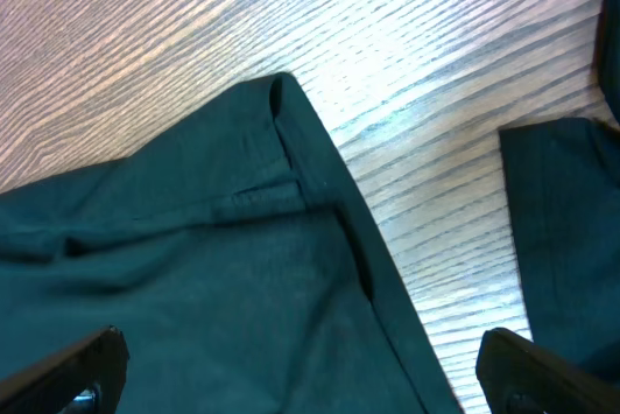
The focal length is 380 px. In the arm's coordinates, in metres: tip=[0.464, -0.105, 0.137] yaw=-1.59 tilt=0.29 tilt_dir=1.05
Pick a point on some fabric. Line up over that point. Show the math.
Fabric: pixel (201, 244)
Going straight down, the gripper lands at: (363, 202)
Error right in the image ≈ -0.110 m
Error up in the image ≈ -0.038 m
Image right, in the arm's axes = (cos(yaw), sin(yaw)) = (cos(-1.59), sin(-1.59)) = (-0.019, -1.000)
Image up, in the arm's axes = (-sin(yaw), cos(yaw)) = (1.000, -0.019)
Move = error right * image right + error up * image up = -0.110 * (-0.019, -1.000) + (-0.038) * (1.000, -0.019) = (-0.036, 0.111) m
Goal = tip + move = (0.464, -0.105) + (-0.036, 0.111) = (0.428, 0.006) m
Distance to move = sqrt((-0.036)^2 + 0.111^2) = 0.117 m
Lined up before the move (within 0.02 m)? 0.117 >= 0.02, so no
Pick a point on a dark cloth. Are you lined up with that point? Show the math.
Dark cloth: pixel (591, 175)
Going straight down, the gripper lands at: (363, 202)
Error right in the image ≈ 0.113 m
Error up in the image ≈ 0.024 m
Image right, in the arm's axes = (cos(yaw), sin(yaw)) = (cos(-1.59), sin(-1.59)) = (-0.019, -1.000)
Image up, in the arm's axes = (-sin(yaw), cos(yaw)) = (1.000, -0.019)
Move = error right * image right + error up * image up = 0.113 * (-0.019, -1.000) + 0.024 * (1.000, -0.019) = (0.022, -0.113) m
Goal = tip + move = (0.464, -0.105) + (0.022, -0.113) = (0.486, -0.218) m
Distance to move = sqrt(0.022^2 + (-0.113)^2) = 0.115 m
Lined up (within 0.02 m)? 0.115 >= 0.02, so no
